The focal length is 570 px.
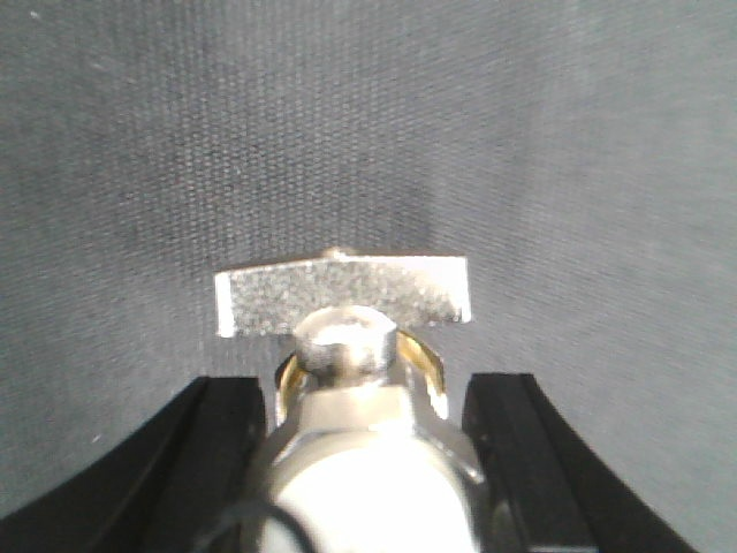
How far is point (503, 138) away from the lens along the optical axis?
15.5cm

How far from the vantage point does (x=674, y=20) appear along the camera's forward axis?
14.6 centimetres

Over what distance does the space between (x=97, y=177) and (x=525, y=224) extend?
4.78 inches

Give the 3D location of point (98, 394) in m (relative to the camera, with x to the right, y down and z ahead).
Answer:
(-0.081, 0.045, 0.179)

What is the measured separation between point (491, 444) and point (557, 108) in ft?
0.329

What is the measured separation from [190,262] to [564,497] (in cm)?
12.2

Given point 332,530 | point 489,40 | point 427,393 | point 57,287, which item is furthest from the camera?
point 57,287

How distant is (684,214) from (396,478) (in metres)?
0.124

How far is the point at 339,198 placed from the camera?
0.160 metres

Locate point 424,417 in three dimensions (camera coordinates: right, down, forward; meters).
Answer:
(0.011, 0.026, 0.090)

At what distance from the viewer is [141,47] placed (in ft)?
0.495

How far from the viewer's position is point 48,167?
0.161m

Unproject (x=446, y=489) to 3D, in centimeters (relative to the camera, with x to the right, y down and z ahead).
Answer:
(1.3, 3.4, 8.2)

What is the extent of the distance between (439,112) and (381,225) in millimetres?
35

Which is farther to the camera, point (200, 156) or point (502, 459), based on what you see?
point (200, 156)

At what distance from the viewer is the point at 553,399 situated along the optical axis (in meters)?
0.174

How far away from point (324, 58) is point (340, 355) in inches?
3.44

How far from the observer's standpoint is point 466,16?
147mm

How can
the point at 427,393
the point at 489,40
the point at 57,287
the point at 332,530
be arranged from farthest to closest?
the point at 57,287 → the point at 489,40 → the point at 427,393 → the point at 332,530

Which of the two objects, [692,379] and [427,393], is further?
[692,379]

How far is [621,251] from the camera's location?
0.162 meters

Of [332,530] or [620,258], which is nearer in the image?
[332,530]

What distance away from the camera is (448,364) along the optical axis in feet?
0.567
